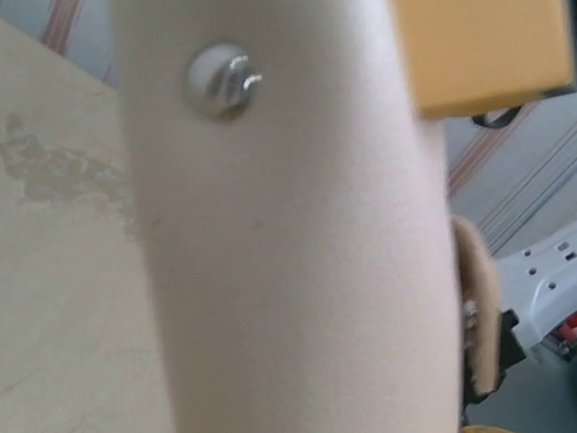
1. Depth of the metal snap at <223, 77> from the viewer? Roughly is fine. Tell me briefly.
5cm.
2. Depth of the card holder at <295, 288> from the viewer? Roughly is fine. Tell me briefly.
5cm.
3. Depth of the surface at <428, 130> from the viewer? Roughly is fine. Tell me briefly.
7cm.
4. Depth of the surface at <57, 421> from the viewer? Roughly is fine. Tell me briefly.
32cm.
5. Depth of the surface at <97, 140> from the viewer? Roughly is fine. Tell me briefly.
56cm.
